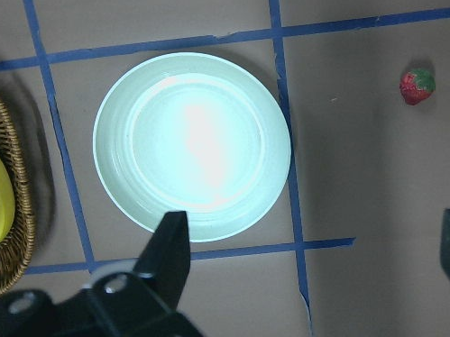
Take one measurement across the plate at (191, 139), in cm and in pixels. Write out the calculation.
Real size: about 19.8 cm
Edges: (95, 121), (288, 170)
Size in pixels = sqrt((288 - 95)^2 + (170 - 121)^2) = 199 px
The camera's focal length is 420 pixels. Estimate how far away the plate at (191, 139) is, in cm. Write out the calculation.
Distance = focal length * real size / size in pixels = 420 * 19.8 / 199 = 41.8 cm
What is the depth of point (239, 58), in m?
0.423
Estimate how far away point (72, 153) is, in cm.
44.8
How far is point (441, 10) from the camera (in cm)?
41.0
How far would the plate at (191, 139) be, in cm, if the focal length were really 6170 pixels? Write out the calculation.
Distance = focal length * real size / size in pixels = 6170 * 19.8 / 199 = 613.9 cm
